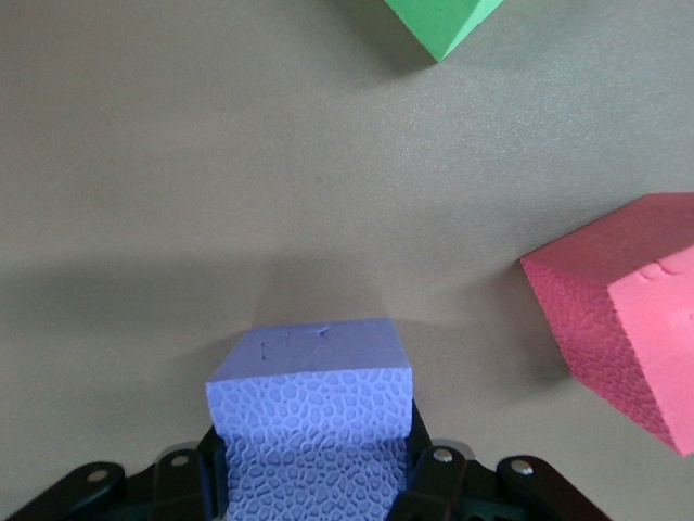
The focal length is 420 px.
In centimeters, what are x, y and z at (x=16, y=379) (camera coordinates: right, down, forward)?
(-14.5, 5.1, 18.1)

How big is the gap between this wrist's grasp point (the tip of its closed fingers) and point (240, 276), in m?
0.065

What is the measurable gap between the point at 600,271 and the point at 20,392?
0.234 metres

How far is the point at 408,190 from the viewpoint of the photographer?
17.2cm

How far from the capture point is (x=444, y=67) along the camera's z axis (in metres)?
0.165

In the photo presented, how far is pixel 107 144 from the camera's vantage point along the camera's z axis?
168mm

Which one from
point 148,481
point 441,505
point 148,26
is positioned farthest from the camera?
point 148,26

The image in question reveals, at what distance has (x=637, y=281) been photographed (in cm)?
11.8

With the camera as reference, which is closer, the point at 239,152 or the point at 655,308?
the point at 655,308

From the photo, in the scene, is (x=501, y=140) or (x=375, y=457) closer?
(x=375, y=457)

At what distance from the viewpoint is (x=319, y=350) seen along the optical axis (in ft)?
0.459

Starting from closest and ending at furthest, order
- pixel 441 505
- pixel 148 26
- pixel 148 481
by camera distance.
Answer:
pixel 441 505, pixel 148 481, pixel 148 26

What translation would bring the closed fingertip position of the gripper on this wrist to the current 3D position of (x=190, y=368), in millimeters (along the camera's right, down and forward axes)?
(-58, -14, 17)

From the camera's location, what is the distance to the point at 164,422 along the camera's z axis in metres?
0.184

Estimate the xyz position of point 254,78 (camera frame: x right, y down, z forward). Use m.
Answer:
(-0.038, -0.073, 0.165)

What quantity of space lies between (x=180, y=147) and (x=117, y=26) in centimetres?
5.1

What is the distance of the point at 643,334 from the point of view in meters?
0.120

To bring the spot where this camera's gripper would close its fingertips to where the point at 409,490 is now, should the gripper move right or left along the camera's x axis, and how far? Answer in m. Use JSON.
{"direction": "right", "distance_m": 0.024}

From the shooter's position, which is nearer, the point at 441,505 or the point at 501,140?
the point at 441,505

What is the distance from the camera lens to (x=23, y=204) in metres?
0.170

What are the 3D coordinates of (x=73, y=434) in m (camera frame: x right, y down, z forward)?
(-0.123, 0.077, 0.184)

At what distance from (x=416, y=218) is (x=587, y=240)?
65mm

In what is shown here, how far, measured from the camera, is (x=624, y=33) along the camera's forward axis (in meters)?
0.165

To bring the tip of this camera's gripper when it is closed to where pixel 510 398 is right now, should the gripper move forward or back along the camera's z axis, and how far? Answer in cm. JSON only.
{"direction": "forward", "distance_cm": 2.1}

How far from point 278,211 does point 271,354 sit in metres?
0.062

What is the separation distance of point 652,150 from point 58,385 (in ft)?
0.890

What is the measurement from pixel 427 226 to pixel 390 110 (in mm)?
49
